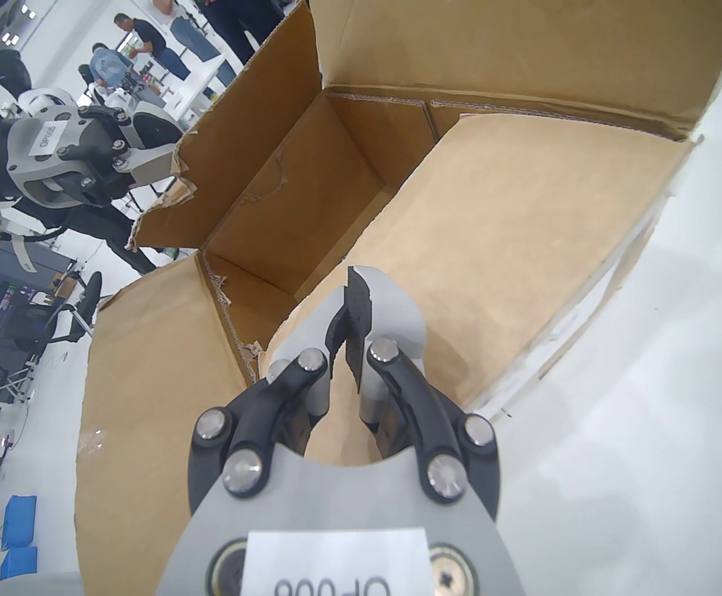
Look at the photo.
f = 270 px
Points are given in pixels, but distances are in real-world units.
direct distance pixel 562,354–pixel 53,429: 387.4 centimetres
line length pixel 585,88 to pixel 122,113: 29.1 centimetres
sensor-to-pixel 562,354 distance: 21.4 centimetres
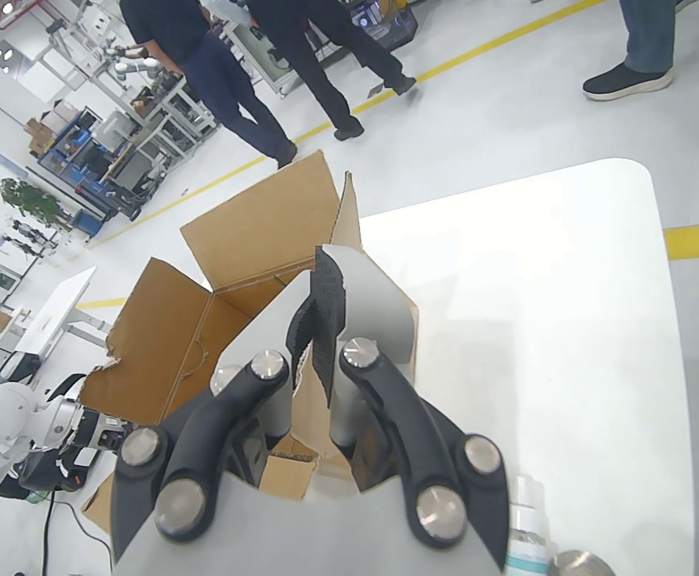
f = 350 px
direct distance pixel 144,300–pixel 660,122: 166.5 centimetres
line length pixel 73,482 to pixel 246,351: 259.6 centimetres
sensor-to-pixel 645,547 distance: 27.1 centimetres
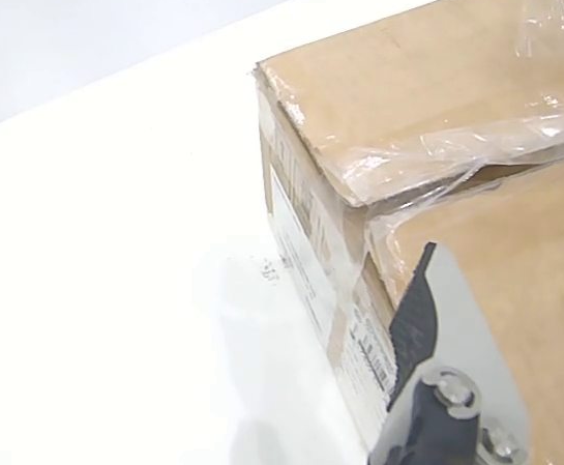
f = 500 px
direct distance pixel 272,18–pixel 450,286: 48.5 centimetres
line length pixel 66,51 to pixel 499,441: 170.7 centimetres
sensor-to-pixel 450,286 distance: 11.8 centimetres
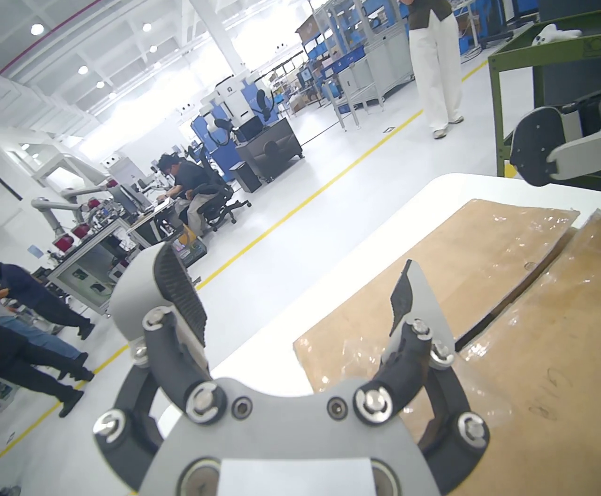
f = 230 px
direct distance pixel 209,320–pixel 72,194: 305.2 centimetres
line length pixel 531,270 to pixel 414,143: 267.7 centimetres
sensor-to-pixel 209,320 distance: 187.9 centimetres
